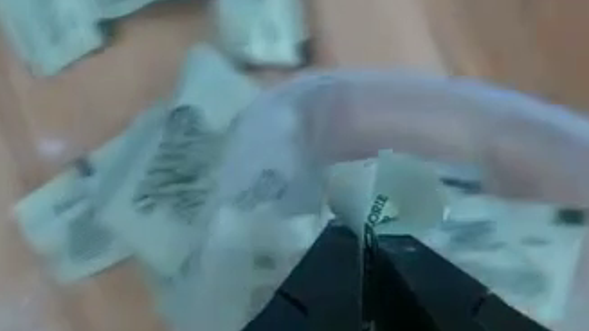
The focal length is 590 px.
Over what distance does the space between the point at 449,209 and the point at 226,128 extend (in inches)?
2.49

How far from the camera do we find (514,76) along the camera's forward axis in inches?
5.86

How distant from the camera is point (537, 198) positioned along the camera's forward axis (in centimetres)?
14.6

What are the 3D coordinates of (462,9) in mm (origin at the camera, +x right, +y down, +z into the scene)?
(45, -41, 152)

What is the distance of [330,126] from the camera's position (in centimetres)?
16.0

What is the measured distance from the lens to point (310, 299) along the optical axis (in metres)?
0.07

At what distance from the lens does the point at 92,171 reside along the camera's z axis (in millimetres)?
181

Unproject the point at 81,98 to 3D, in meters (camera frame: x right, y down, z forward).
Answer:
(-0.068, -0.022, 0.188)

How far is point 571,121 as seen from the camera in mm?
144

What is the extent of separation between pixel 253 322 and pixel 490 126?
0.10 metres

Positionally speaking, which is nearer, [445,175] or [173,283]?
[445,175]

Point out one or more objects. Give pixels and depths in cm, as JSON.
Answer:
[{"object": "bin", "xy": [541, 128], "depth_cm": 14.4}]

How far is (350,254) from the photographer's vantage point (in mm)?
90

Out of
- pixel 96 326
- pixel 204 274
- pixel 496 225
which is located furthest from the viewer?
pixel 96 326

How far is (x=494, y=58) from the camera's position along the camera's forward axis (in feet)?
0.49

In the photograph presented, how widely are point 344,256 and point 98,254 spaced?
120 millimetres

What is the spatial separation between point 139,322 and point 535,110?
13.2 centimetres

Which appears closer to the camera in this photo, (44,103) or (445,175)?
(445,175)
